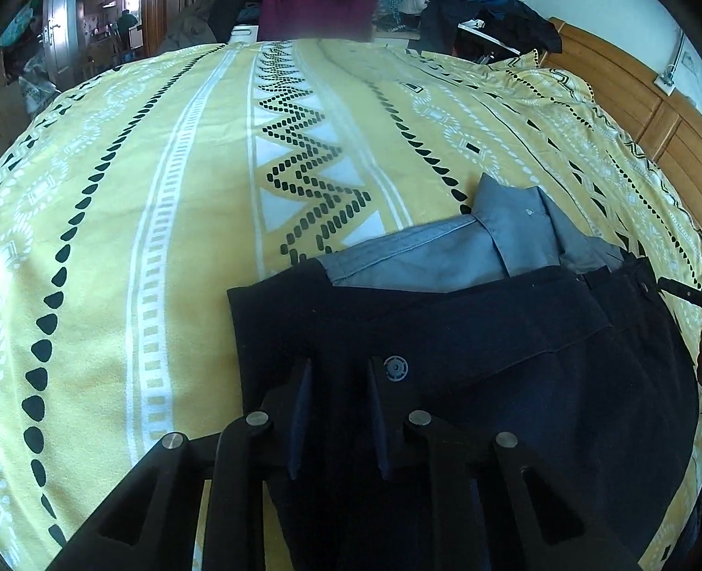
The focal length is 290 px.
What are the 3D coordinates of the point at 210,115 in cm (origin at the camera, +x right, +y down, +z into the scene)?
(-15.3, -18.8, 24.4)

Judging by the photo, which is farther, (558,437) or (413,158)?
(413,158)

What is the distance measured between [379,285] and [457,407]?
0.078m

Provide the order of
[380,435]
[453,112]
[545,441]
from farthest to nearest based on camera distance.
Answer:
[453,112] → [545,441] → [380,435]

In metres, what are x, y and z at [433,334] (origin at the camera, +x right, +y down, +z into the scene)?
(0.040, 0.024, 0.134)

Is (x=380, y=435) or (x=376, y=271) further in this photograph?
(x=376, y=271)

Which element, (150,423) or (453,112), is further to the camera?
(453,112)

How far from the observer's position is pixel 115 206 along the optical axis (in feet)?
0.503

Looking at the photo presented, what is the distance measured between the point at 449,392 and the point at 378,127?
0.273 metres

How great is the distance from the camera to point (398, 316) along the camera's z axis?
0.138m

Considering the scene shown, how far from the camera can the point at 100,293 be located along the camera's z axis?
118mm

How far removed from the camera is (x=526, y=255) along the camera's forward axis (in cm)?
19.5

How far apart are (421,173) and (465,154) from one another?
0.099 meters

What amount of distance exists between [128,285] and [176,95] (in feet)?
1.092

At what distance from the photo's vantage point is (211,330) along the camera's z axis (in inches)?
4.96

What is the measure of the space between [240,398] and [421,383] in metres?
0.081

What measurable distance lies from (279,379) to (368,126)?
0.273 metres

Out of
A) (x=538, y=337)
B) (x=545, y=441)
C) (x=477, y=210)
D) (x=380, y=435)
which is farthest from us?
(x=477, y=210)

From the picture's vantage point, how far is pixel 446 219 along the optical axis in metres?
0.200

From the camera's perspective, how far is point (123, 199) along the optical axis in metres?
0.159

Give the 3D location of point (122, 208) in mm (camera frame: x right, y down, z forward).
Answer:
(-167, -58, 153)

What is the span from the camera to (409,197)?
0.216 metres

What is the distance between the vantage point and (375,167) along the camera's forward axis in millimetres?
231
